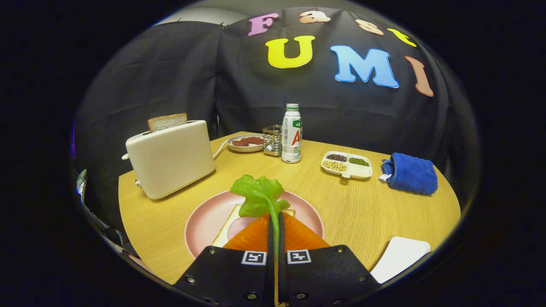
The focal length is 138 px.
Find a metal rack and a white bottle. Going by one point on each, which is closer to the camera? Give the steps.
Metal rack: at (272, 139), depth ≈ 43.4 cm
White bottle: at (292, 134), depth ≈ 36.2 cm
Compare the depths: 36.2 < 43.4
Closer: white bottle
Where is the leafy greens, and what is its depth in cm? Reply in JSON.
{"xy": [258, 196], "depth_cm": 14.7}
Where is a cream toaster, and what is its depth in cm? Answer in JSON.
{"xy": [170, 158], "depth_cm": 21.9}
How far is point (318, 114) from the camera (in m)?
0.59
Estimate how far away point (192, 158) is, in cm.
26.9
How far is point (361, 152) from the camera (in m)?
0.46
